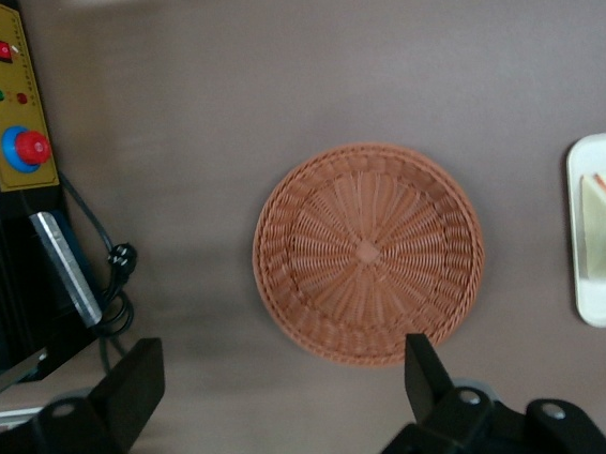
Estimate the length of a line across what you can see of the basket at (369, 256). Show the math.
Real size ≈ 29.1 cm
Edge pixels: (265, 305), (469, 203)
Size in pixels = √((469 - 265)² + (305 - 203)²) = 228 px
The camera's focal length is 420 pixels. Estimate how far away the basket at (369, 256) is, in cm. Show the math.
Distance = focal length × real size / size in pixels = 420 × 29.1 / 228 = 53.6 cm
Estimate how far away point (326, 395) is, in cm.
61.5
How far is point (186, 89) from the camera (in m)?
0.563
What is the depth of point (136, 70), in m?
0.562
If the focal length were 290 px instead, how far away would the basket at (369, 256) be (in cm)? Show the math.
Distance = focal length × real size / size in pixels = 290 × 29.1 / 228 = 37.0 cm
